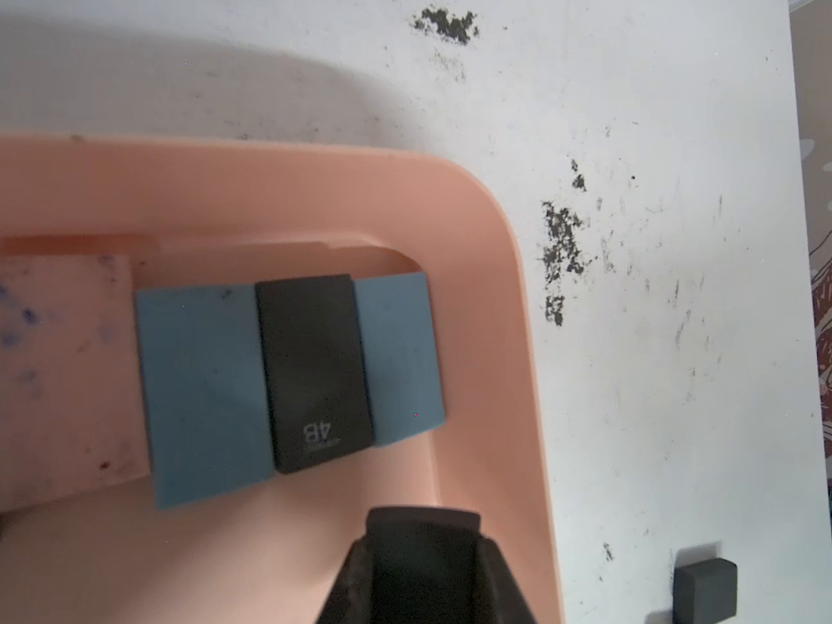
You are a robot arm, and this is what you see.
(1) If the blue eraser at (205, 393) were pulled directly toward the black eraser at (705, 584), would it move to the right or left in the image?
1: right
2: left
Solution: 1
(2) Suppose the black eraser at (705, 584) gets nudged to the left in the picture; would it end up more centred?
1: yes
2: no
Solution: 1
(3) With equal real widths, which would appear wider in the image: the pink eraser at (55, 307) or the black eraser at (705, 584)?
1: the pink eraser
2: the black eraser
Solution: 1
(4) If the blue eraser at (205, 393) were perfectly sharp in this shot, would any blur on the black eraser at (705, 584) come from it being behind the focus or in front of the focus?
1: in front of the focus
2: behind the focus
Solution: 2
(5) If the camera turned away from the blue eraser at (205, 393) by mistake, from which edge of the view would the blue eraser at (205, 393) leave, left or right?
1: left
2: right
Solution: 1
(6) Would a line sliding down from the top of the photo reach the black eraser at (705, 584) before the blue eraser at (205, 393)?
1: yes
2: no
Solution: 2
